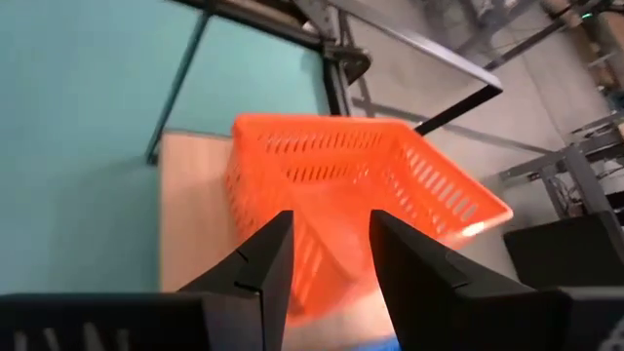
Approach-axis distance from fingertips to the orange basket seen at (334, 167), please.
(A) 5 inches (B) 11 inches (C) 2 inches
(A) 5 inches
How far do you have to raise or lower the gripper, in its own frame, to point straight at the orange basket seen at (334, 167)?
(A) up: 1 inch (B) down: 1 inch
(B) down: 1 inch
